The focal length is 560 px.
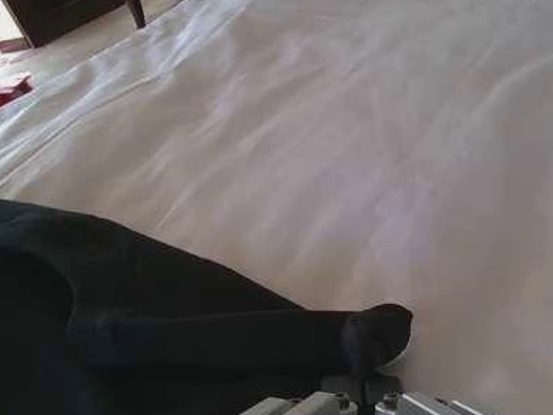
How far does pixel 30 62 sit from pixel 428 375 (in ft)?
14.824

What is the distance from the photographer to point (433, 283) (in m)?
0.233

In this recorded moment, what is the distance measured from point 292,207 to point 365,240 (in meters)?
0.056

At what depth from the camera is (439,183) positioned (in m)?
0.279

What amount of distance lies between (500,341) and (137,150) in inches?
12.41

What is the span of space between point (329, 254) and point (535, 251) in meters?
0.094

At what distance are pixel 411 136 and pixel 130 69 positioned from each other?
0.437m

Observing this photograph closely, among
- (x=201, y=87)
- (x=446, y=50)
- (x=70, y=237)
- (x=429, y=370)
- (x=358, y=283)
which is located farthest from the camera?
(x=201, y=87)

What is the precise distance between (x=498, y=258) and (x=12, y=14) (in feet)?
16.173

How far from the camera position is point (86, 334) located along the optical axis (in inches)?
9.59

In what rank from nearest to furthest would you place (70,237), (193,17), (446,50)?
(70,237), (446,50), (193,17)

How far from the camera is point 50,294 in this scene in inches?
12.16

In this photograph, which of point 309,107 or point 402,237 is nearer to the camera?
point 402,237

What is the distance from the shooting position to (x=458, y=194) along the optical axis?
269 mm

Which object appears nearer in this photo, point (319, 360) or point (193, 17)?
point (319, 360)

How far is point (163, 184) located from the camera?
1.257 feet

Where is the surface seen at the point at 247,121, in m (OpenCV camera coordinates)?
(-0.020, -0.061, 0.416)

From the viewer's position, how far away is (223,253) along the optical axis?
0.302 metres

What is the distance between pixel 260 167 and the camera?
0.355 m

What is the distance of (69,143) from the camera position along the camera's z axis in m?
0.471

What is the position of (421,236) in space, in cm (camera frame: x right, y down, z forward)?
(6.8, 1.3, 25.6)

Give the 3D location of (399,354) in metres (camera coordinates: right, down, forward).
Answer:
(0.046, 0.055, 0.200)

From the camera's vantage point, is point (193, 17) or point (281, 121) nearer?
point (281, 121)
